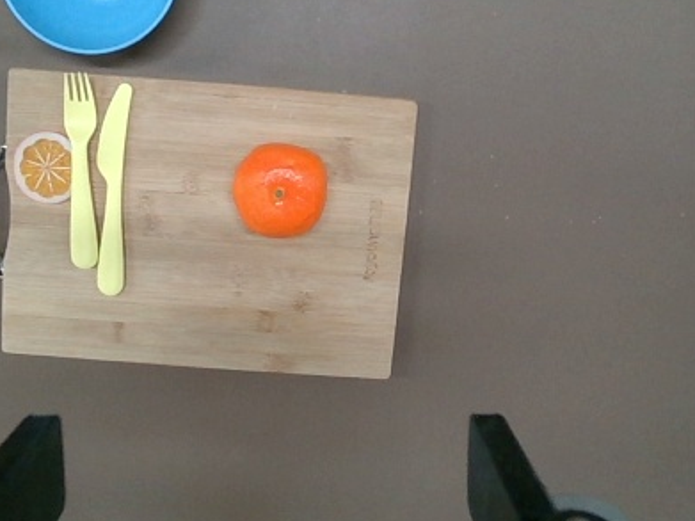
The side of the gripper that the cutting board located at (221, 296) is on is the left.
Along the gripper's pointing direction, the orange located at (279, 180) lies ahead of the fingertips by thirty-five centimetres.
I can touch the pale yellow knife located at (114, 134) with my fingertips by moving fifteen centimetres to the left, six centimetres up and thirty-nine centimetres forward.
